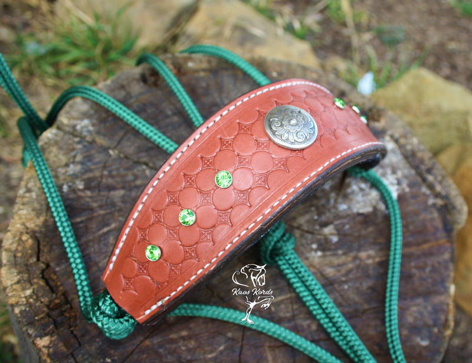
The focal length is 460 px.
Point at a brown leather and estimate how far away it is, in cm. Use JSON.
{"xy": [232, 204], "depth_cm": 25.2}
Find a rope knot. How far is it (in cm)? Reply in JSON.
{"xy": [111, 317], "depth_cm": 25.4}
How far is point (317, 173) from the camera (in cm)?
25.5
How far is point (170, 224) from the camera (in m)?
0.257
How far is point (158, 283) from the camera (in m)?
0.258
